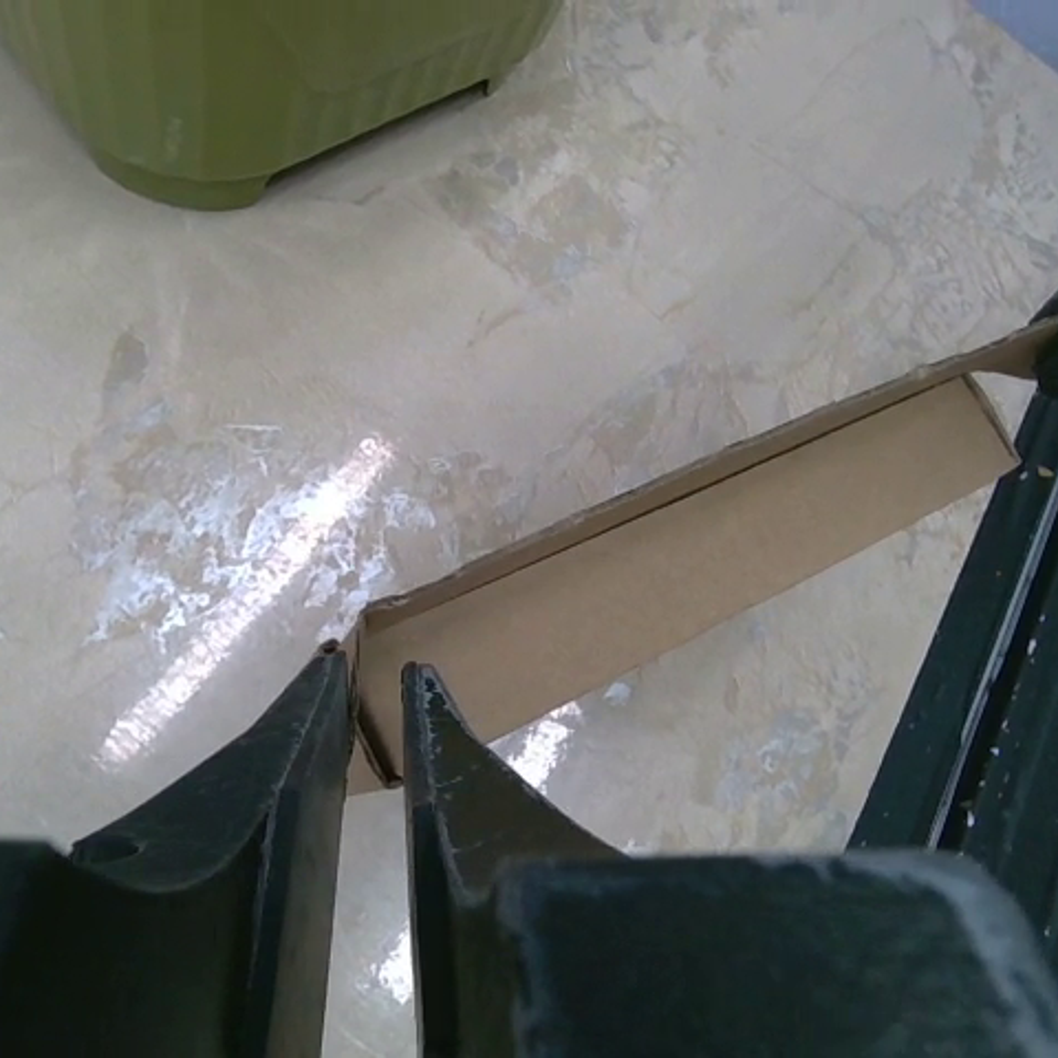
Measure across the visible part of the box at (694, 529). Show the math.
Actual size ≈ 3.6 cm
Endpoints: (670, 474), (733, 615)
Size in the image = sqrt((733 - 670)^2 + (615 - 474)^2) = 154 px
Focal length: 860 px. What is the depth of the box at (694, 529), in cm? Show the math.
Distance = focal length * actual size / size in the image = 860 * 3.6 / 154 = 20.1 cm
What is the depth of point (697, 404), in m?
0.378
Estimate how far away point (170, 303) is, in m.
0.331
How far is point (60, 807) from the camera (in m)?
0.266
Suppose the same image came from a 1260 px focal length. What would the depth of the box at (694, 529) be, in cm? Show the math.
Distance = focal length * actual size / size in the image = 1260 * 3.6 / 154 = 29.5 cm
